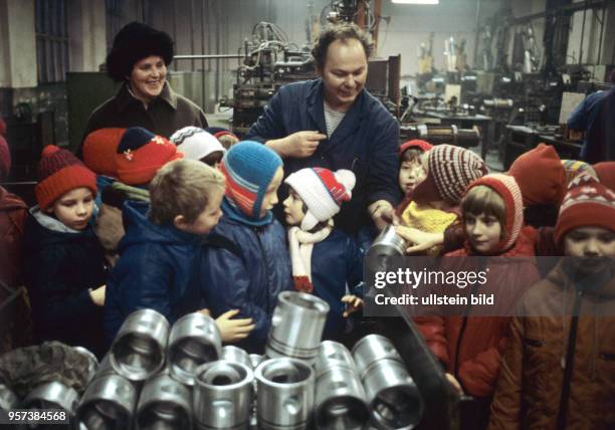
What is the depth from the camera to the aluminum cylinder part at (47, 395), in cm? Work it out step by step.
Opposite edges: (28, 393), (78, 399)
Real span across the line of sight: about 9.8 cm
Span in pixels = sqrt((78 - 28)^2 + (399 - 393)^2) = 50 px
Focal length: about 500 px
Depth = focal length * real span / span in pixels = 500 * 9.8 / 50 = 98.0 cm
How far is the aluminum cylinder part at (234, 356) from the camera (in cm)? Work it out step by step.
Opposite edges: (221, 354), (251, 364)
Real span across the line of sight: about 6.8 cm
Span in pixels = sqrt((251 - 221)^2 + (364 - 354)^2) = 32 px
Depth = focal length * real span / span in pixels = 500 * 6.8 / 32 = 106.2 cm
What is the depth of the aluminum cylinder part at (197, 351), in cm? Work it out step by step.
Opposite edges: (191, 313), (191, 386)
Real span across the line of sight: about 15.0 cm
Span in pixels = 386 - 313 = 73 px
Depth = focal length * real span / span in pixels = 500 * 15.0 / 73 = 102.7 cm
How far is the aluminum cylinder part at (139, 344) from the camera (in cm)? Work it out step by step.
Opposite edges: (139, 309), (139, 381)
Real span across the line of sight: about 14.7 cm
Span in pixels = 381 - 309 = 72 px
Depth = focal length * real span / span in pixels = 500 * 14.7 / 72 = 102.1 cm
